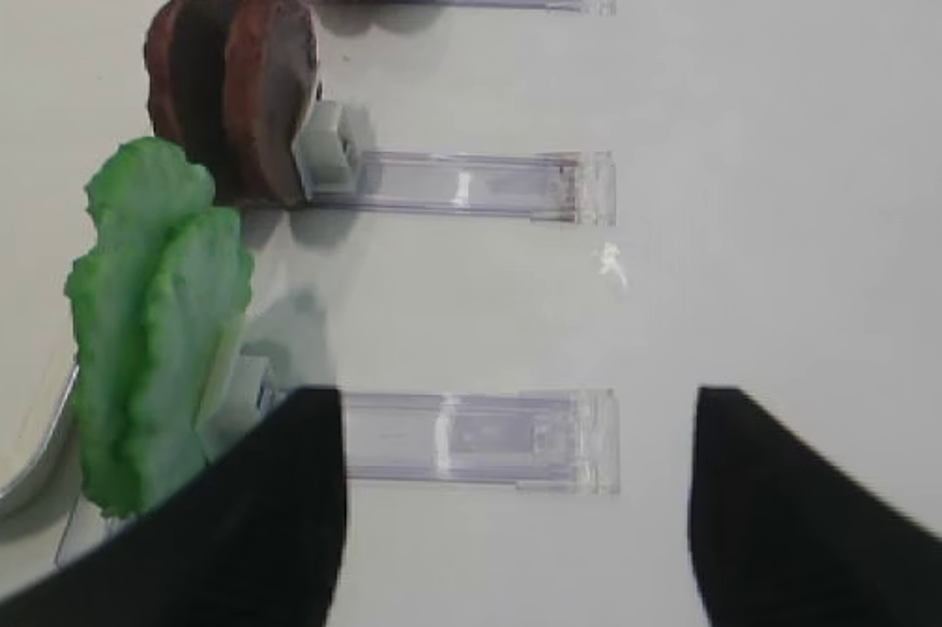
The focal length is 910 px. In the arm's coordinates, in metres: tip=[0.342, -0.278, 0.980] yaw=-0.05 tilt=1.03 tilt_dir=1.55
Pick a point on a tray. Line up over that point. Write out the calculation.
Tray: pixel (10, 343)
Going straight down, the gripper lands: below the picture
Gap right in the picture ≈ -0.212 m
Gap up in the picture ≈ 0.143 m
Picture right, in the arm's axes = (cos(yaw), sin(yaw)) = (cos(-0.05), sin(-0.05)) = (0.999, -0.050)
Picture up, in the arm's axes = (-sin(yaw), cos(yaw)) = (0.050, 0.999)
Move = gap right * picture right + gap up * picture up = -0.212 * (0.999, -0.050) + 0.143 * (0.050, 0.999) = (-0.205, 0.153) m
Target = tip + move = (0.342, -0.278) + (-0.205, 0.153) = (0.137, -0.125) m
Distance to move = sqrt((-0.205)^2 + 0.153^2) = 0.256 m
Lined up before moving (within 0.02 m)? 0.256 >= 0.02, so no
